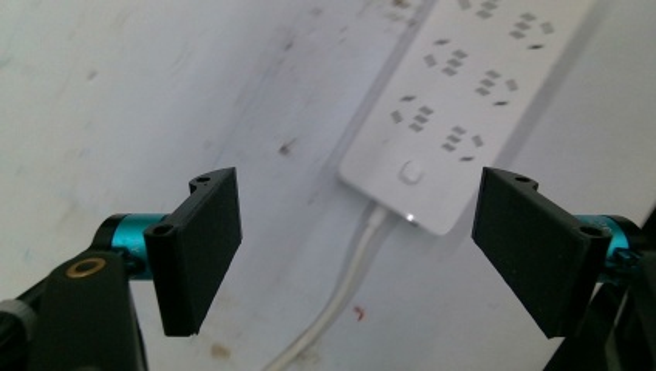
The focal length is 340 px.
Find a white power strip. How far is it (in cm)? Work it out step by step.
Pixel: (488, 47)
Endpoints: (407, 52), (519, 121)
Apparent size = √((519 - 407)² + (121 - 52)²) = 132 px
True size ≈ 8.5 cm
Distance = focal length × true size / apparent size = 340 × 8.5 / 132 = 21.9 cm
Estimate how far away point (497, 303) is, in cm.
25.2
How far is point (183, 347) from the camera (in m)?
0.26
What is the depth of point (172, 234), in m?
0.07
